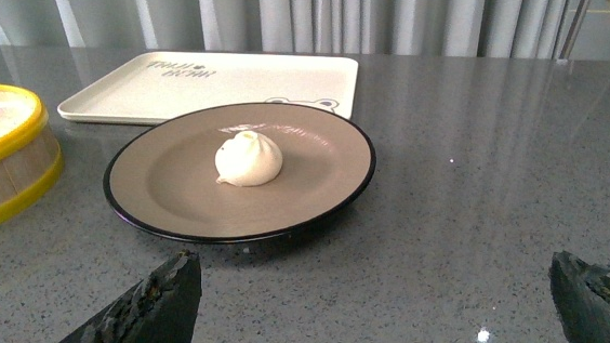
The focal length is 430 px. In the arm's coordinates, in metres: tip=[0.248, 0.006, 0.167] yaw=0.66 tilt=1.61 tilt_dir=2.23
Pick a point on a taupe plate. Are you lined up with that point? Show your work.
Taupe plate: pixel (161, 187)
Where the gripper would land if lowered vertically: below the picture
Gap right in the picture: about -0.155 m
Gap up in the picture: about 0.231 m
Picture right, in the arm's axes = (cos(yaw), sin(yaw)) = (cos(0.66), sin(0.66)) = (0.790, 0.613)
Picture up, in the arm's axes = (-sin(yaw), cos(yaw)) = (-0.613, 0.790)
Move = gap right * picture right + gap up * picture up = -0.155 * (0.790, 0.613) + 0.231 * (-0.613, 0.790) = (-0.264, 0.087) m
New position = tip + move = (0.248, 0.006) + (-0.264, 0.087) = (-0.016, 0.093) m
Length of the move = sqrt((-0.264)^2 + 0.087^2) = 0.278 m
Lined up (within 0.02 m)? 0.278 >= 0.02, so no
